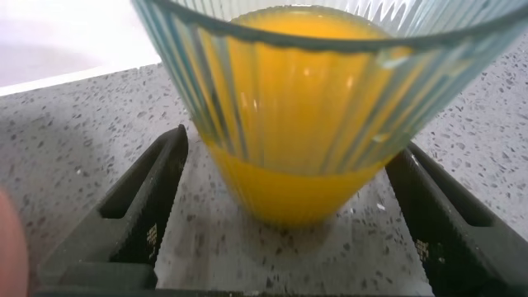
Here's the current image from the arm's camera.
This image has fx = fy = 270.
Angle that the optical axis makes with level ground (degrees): 58 degrees
